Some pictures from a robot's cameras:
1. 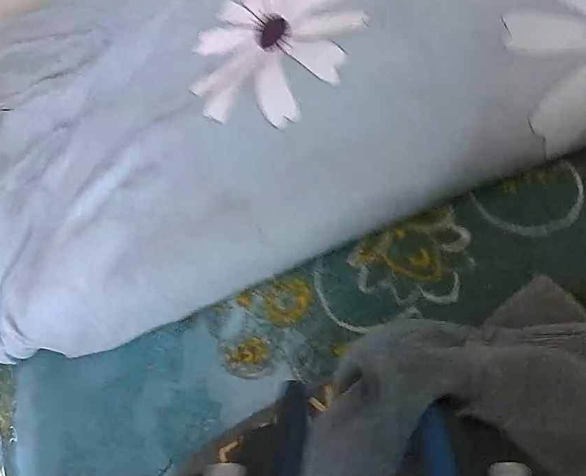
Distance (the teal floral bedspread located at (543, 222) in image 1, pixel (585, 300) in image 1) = 55mm
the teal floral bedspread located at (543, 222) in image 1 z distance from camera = 229mm
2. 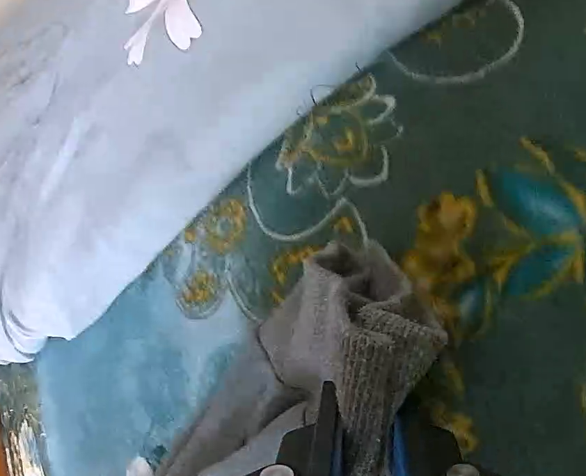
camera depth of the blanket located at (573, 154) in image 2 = 148mm
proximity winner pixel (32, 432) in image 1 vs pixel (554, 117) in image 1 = Pixel (554, 117) in image 1
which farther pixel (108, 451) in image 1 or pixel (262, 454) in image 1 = Pixel (108, 451) in image 1
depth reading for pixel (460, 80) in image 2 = 191mm
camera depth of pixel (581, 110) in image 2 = 147mm
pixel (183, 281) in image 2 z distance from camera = 329mm
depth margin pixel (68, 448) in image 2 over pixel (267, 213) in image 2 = 230mm
